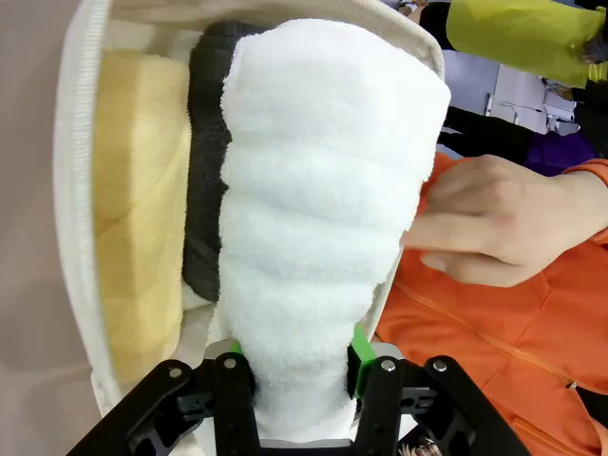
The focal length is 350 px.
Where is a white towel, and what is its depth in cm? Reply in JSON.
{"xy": [328, 165], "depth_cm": 9.2}
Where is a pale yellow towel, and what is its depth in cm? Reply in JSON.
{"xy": [142, 123], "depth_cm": 16.0}
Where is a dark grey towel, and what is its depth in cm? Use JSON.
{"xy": [212, 54], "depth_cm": 19.0}
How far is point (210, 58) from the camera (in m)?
0.190
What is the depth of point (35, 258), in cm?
20.4
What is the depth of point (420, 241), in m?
0.221
